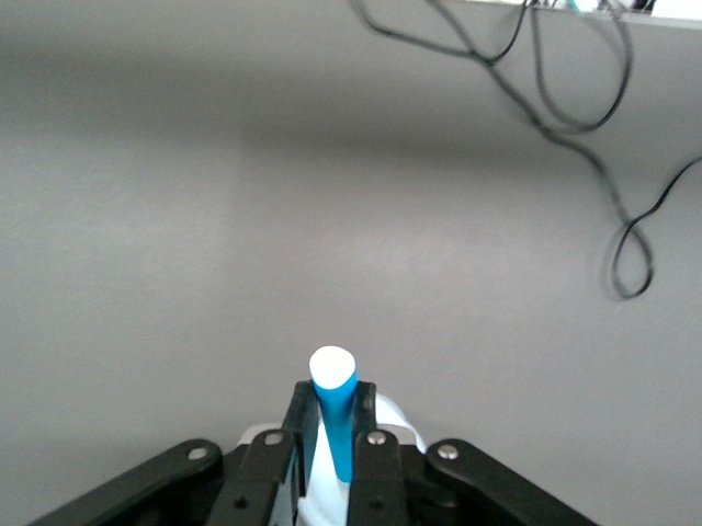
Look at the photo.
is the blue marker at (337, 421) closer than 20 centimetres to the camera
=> yep
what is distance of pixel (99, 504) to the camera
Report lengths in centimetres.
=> It's 9.2 centimetres away.
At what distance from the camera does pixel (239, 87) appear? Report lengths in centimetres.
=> The camera is 43.8 centimetres from pixel (239, 87).
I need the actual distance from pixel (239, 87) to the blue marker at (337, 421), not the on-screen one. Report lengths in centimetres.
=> Looks like 38.7 centimetres.
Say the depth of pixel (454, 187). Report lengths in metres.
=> Somewhere near 0.426 metres.
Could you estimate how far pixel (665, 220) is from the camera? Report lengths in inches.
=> Somewhere near 16.7 inches.
